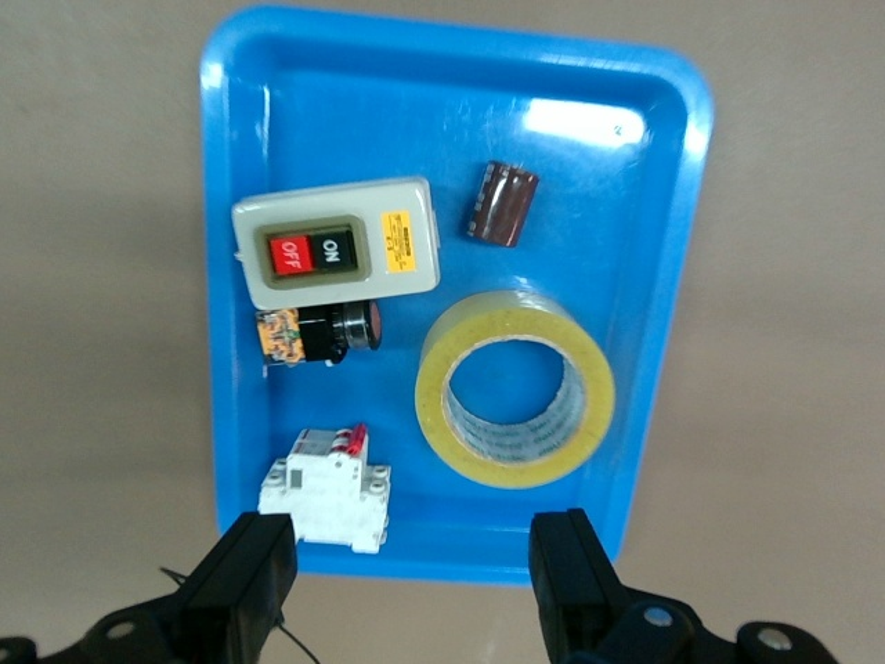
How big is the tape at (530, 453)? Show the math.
Real span ≈ 11.8 cm
Edges: (438, 319), (580, 462)
Apparent span = √((580 − 438)² + (462 − 319)²) = 202 px
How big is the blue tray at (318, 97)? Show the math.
Real span ≈ 32.9 cm
Edges: (407, 577), (463, 28)
Apparent span = √((463 − 407)² + (577 − 28)²) = 552 px
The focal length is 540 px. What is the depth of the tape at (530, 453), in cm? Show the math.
Depth = focal length × real span / apparent span = 540 × 11.8 / 202 = 31.5 cm
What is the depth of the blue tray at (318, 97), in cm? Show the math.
Depth = focal length × real span / apparent span = 540 × 32.9 / 552 = 32.2 cm
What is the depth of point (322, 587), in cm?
39.7
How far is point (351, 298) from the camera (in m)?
0.280
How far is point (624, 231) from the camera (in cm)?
32.1
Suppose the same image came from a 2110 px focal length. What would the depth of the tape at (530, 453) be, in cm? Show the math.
Depth = focal length × real span / apparent span = 2110 × 11.8 / 202 = 123.3 cm
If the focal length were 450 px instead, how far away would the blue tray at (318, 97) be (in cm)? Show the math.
Depth = focal length × real span / apparent span = 450 × 32.9 / 552 = 26.8 cm
